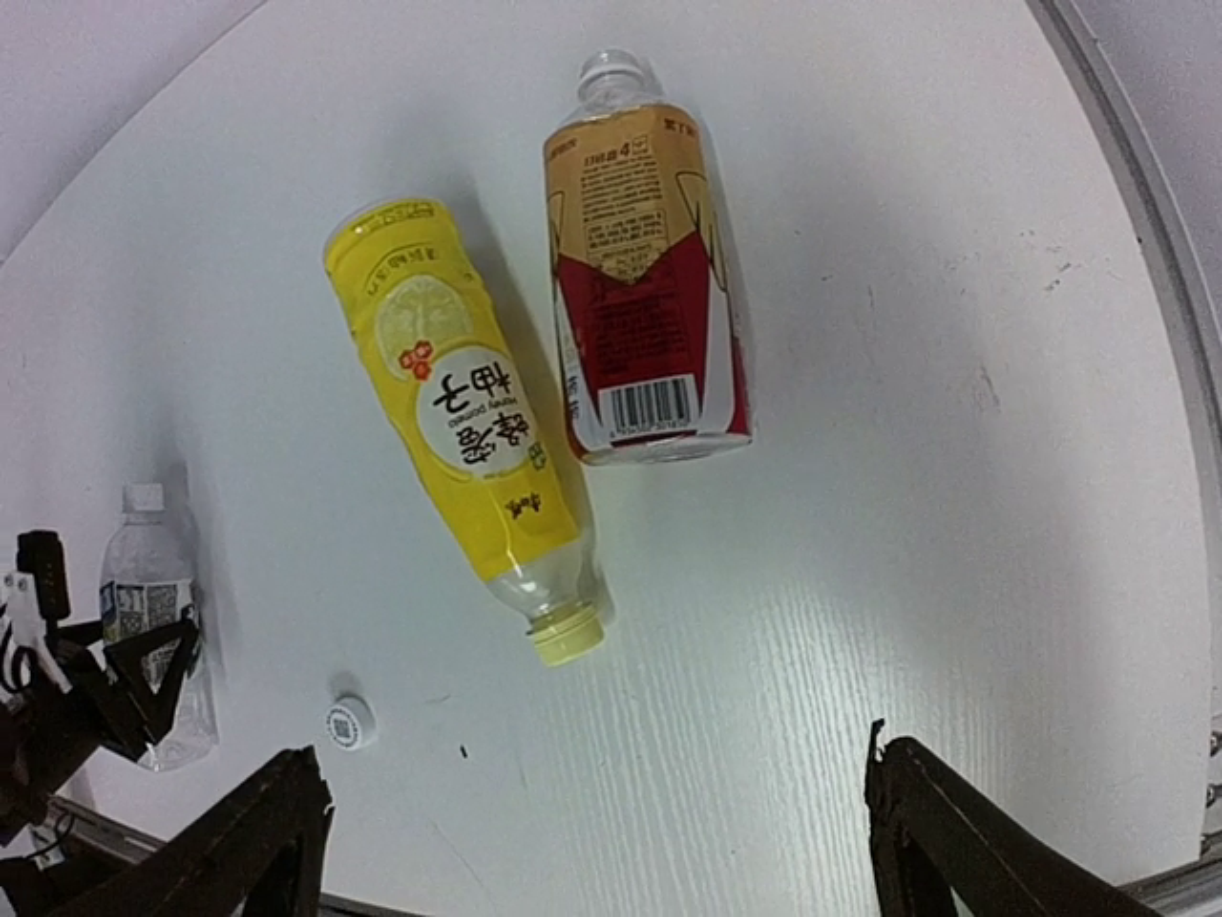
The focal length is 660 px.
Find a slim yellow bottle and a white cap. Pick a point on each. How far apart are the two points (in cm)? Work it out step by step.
Slim yellow bottle: at (417, 306), depth: about 26.0 cm
White cap: at (350, 717), depth: about 33.6 cm
Offset across the image: about 21.9 cm
Depth offset = 33.6 - 26.0 = 7.6 cm
Distance = sqrt(offset across the image^2 + depth offset^2) = sqrt(21.9^2 + 7.6^2) = 23.2 cm
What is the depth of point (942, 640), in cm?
24.1
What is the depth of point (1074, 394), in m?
0.22
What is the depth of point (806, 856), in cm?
25.6
